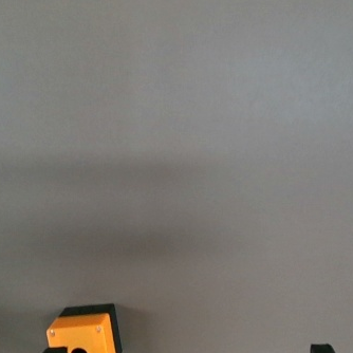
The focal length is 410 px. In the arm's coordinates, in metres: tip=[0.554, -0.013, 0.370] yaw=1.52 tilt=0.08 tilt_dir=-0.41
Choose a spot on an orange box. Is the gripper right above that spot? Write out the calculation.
Orange box: pixel (88, 342)
Going straight down, the gripper lands at: (213, 195)
Offset right in the image ≈ -0.157 m
Offset up in the image ≈ -0.176 m
Image right, in the arm's axes = (cos(yaw), sin(yaw)) = (cos(1.52), sin(1.52)) = (0.051, 0.999)
Image up, in the arm's axes = (-sin(yaw), cos(yaw)) = (-0.999, 0.051)
Move = offset right * image right + offset up * image up = -0.157 * (0.051, 0.999) + (-0.176) * (-0.999, 0.051) = (0.168, -0.166) m
New position = tip + move = (0.554, -0.013) + (0.168, -0.166) = (0.722, -0.179) m
Distance to move = sqrt(0.168^2 + (-0.166)^2) = 0.236 m
Lined up (within 0.02 m)? 0.236 >= 0.02, so no
